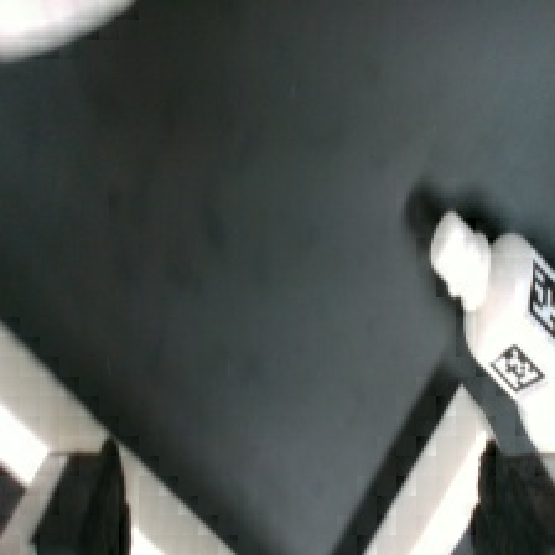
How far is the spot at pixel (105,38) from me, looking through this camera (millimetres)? About 206 mm
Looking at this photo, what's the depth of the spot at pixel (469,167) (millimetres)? About 225 mm
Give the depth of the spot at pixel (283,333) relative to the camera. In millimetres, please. About 245 mm
